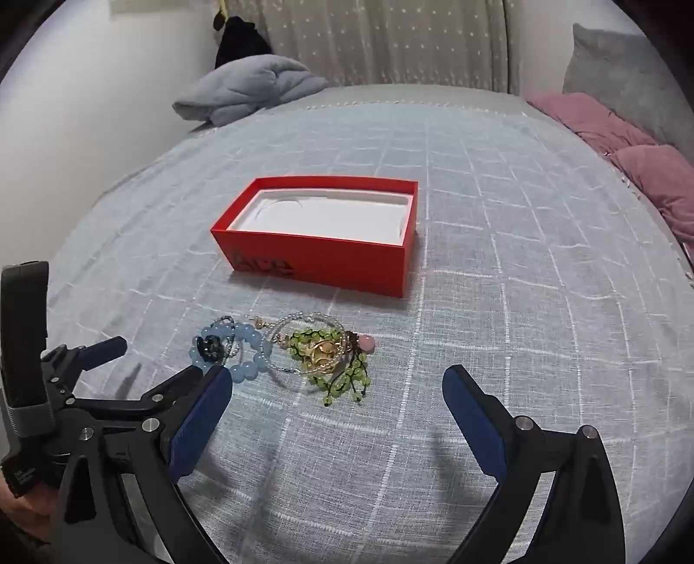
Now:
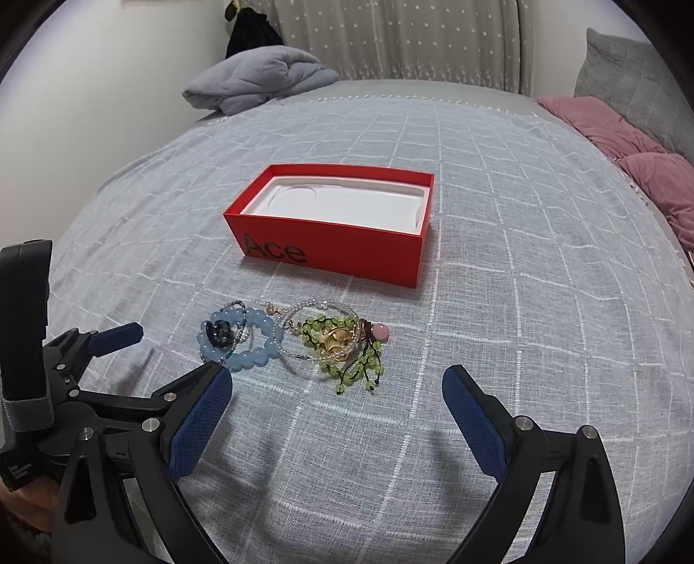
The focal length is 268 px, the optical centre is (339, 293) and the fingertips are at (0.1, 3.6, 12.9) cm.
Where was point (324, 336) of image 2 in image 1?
[311, 349]
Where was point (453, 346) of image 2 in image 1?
[440, 355]
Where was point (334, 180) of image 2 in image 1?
[320, 191]
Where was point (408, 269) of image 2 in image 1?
[393, 279]
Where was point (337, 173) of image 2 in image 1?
[323, 184]
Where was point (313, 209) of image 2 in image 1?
[299, 222]
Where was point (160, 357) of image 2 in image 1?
[154, 372]
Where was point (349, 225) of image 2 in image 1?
[334, 239]
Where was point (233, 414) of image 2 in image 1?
[225, 428]
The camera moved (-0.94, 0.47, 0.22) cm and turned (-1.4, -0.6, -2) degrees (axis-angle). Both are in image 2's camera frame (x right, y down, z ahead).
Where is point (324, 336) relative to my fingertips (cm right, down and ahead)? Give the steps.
Same point in image 1: (311, 349)
Lens distortion: too large to triangulate
Depth by eye ≈ 20.2 cm
Right of the camera = (x − centre x) × depth / focal length = (324 − 339) × 20.2 / 268 = -1.1 cm
Down from the camera = (y − centre y) × depth / focal length = (336 − 293) × 20.2 / 268 = 3.2 cm
Offset = (right, down, depth) − fingertips = (-1.1, 3.2, 20.2) − (0.1, 3.6, 12.9) = (-1.2, -0.4, 7.3) cm
Between the fingers? no
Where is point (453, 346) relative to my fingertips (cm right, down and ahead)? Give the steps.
Same point in image 1: (440, 355)
Lens distortion: too large to triangulate
Depth by eye ≈ 18.4 cm
Right of the camera ≈ 8.5 cm
Down from the camera ≈ 4.0 cm
Offset = (right, down, depth) − fingertips = (8.5, 4.0, 18.4) − (0.1, 3.6, 12.9) = (8.4, 0.4, 5.5) cm
Between the fingers? no
